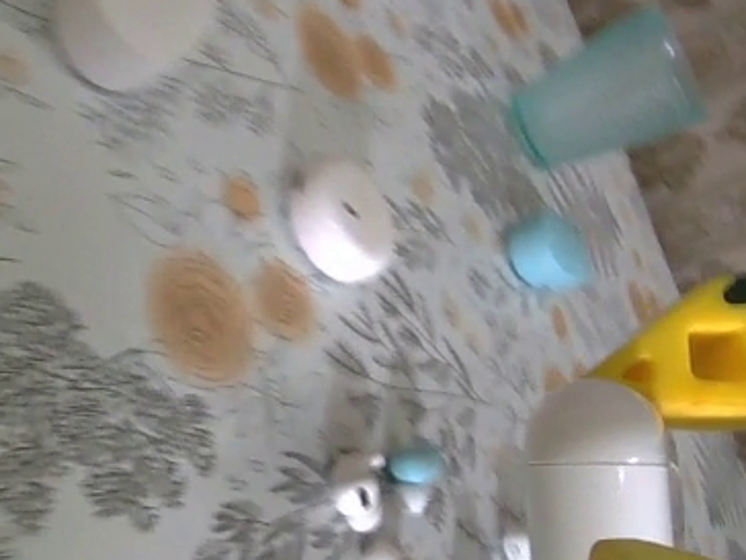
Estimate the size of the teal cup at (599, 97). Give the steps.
True span ~ 11.2 cm
Opposite edges: (519, 134), (685, 59)
Span in the image = sqrt((685 - 519)**2 + (134 - 59)**2) = 182 px
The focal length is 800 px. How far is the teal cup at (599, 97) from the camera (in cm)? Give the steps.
Depth = focal length * true span / span in the image = 800 * 11.2 / 182 = 49.2 cm
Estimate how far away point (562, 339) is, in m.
0.457
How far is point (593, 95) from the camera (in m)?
0.482
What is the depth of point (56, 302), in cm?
20.3
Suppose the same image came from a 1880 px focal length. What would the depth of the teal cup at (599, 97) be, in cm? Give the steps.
Depth = focal length * true span / span in the image = 1880 * 11.2 / 182 = 115.7 cm
